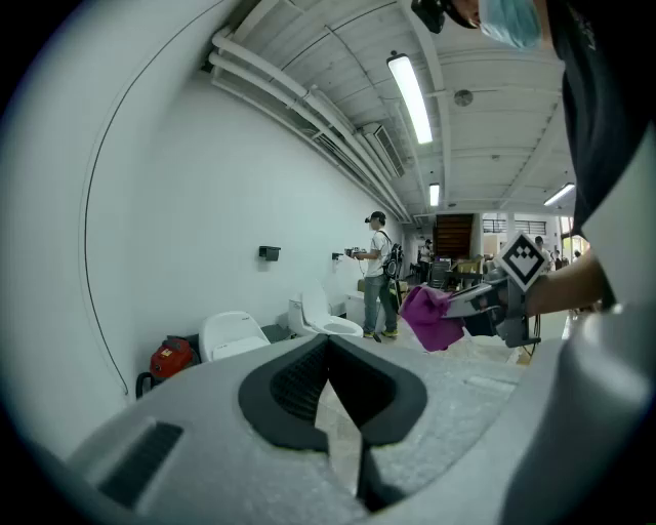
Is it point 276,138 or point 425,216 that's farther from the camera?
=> Point 425,216.
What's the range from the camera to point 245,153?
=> ~1.18 m.
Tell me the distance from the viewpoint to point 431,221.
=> ~4.95 m.
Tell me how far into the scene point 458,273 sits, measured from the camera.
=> ~3.60 m.
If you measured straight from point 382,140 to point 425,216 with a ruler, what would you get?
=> ~3.92 m.
